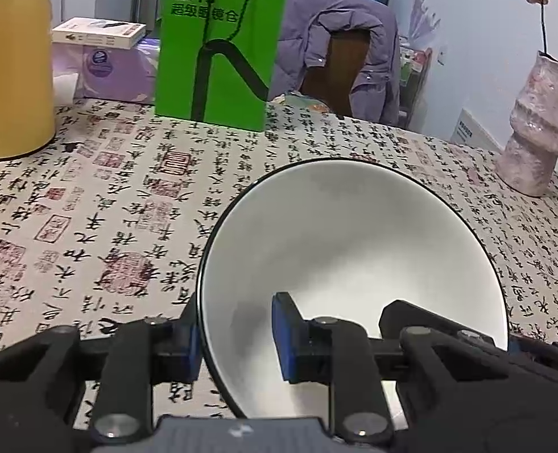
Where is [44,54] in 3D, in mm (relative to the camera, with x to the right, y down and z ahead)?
(-299, -219, 454)

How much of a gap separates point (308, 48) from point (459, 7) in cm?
106.8

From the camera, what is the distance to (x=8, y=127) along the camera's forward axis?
45.2 cm

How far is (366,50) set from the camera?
48.94 inches

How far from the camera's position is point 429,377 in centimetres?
7.7

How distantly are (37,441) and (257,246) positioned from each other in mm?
113

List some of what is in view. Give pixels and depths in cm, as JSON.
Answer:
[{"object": "calligraphy-print tablecloth", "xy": [29, 240], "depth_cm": 37.7}, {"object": "yellow vacuum jug", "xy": [1, 38], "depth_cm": 38.1}]

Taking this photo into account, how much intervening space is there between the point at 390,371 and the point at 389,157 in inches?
25.30

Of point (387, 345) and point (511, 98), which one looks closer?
point (387, 345)

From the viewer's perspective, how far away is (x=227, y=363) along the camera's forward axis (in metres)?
0.126

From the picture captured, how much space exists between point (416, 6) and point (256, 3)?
2212 mm

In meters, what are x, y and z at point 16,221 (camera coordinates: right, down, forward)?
(-0.278, -0.001, 0.392)

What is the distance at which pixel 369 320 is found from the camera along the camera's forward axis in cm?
17.8

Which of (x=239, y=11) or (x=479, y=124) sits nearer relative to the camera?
(x=239, y=11)

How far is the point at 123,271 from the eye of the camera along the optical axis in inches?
14.97

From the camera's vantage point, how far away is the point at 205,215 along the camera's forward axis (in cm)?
47.3

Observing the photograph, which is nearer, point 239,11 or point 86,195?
point 86,195

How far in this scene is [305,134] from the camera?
0.703 m
